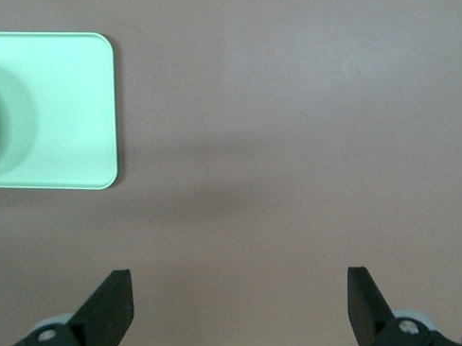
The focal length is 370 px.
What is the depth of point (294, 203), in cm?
63.2
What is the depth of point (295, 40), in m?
0.598
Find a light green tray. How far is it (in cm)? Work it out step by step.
Pixel: (48, 82)
Opposite edges: (38, 33), (38, 187)
Apparent span = 187 − 33 = 154 px
Real span ≈ 26.5 cm
Distance from the camera = focal length × real span ÷ apparent span = 370 × 26.5 ÷ 154 = 63.7 cm
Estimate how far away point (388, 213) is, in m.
0.628
